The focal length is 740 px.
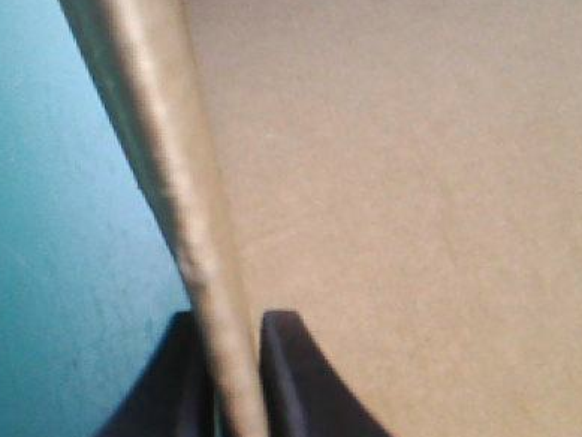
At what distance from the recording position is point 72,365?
340 millimetres

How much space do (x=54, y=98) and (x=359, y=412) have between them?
0.324 meters

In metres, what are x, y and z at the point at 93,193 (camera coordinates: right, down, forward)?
(-0.098, -0.012, 0.361)

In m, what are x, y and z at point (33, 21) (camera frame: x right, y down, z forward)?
(-0.137, -0.105, 0.382)

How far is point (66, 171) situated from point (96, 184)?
1.6cm

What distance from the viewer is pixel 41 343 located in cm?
34.1

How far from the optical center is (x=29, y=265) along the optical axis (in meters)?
0.349

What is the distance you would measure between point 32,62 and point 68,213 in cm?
8.6

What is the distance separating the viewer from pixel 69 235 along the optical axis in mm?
354

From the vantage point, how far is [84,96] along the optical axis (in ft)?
1.231

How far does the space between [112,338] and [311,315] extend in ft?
0.599

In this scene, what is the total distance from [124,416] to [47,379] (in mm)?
273

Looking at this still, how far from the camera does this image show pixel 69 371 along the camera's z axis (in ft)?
1.112

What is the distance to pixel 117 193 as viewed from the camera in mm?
364

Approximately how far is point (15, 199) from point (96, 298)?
64mm

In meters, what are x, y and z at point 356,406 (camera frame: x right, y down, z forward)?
(0.008, 0.022, 0.089)

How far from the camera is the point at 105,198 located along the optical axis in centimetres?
36.2

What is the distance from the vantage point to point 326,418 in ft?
0.281
